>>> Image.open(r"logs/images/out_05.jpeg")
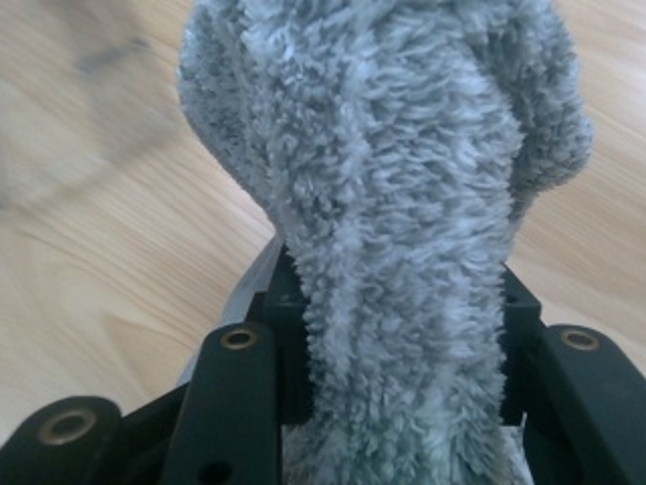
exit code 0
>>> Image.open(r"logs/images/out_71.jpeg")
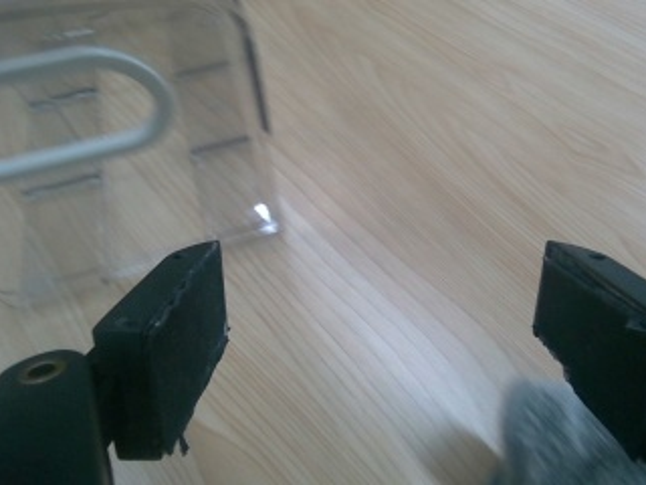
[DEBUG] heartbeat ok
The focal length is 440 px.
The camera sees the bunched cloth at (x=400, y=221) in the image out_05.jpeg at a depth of 6 cm.
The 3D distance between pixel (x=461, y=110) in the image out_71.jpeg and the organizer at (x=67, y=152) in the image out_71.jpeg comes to 23 cm.
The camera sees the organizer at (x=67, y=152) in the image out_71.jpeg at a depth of 16 cm.
